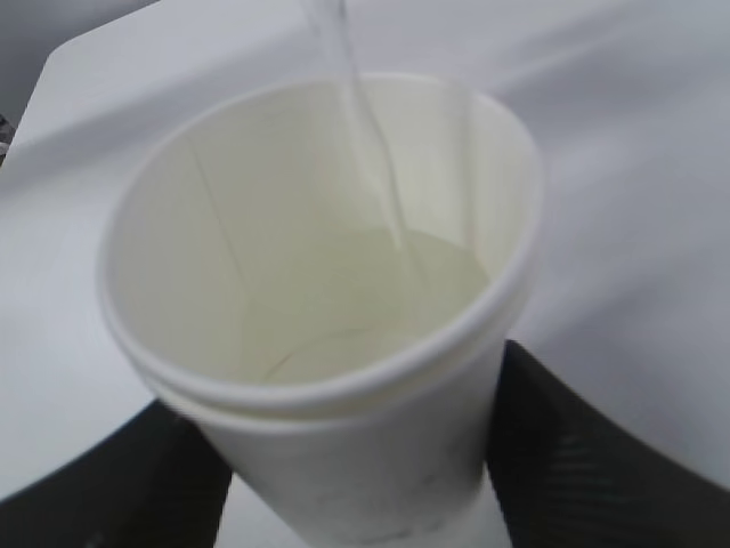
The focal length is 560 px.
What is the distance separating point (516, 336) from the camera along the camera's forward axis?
200mm

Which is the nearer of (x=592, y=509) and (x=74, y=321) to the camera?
(x=592, y=509)

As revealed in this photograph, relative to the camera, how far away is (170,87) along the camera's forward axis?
17.90 inches

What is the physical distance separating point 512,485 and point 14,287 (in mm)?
316

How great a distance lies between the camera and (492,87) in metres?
0.313

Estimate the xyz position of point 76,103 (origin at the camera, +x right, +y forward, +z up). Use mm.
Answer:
(-255, 496, 132)

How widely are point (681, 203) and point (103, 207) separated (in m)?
0.319

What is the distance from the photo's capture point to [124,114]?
0.445 metres

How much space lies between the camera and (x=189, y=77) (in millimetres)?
457

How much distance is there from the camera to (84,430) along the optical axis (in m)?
0.231

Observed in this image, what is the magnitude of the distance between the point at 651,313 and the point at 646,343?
0.040 ft

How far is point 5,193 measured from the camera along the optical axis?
1.355 ft

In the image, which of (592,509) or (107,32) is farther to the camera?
(107,32)

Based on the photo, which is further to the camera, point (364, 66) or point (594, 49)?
point (364, 66)

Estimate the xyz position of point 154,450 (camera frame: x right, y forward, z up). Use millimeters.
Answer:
(-31, 81, -28)

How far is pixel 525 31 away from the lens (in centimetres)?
34.3

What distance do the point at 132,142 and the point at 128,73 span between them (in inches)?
5.50
